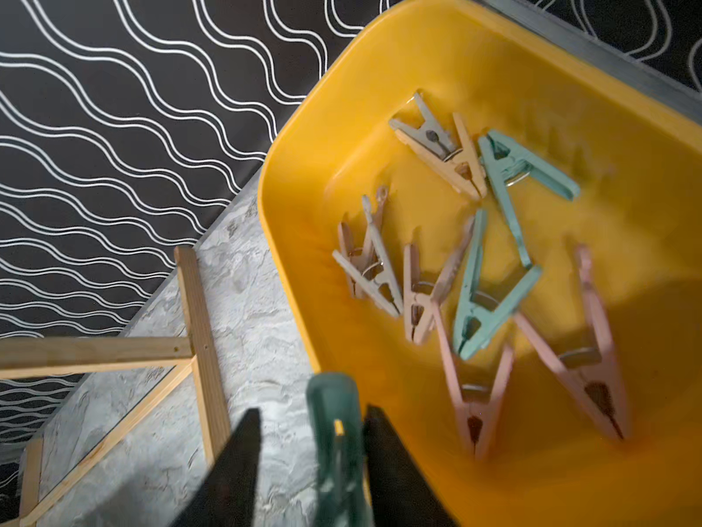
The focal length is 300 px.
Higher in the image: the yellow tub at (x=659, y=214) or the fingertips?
The yellow tub at (x=659, y=214).
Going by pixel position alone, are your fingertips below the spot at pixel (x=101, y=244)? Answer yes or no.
Yes.
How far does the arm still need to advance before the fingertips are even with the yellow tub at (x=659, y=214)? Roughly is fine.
6 centimetres.
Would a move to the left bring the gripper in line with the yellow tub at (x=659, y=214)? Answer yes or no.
No.
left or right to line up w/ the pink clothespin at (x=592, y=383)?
Right.
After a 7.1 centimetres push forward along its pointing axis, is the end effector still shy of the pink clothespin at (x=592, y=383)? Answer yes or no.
No.
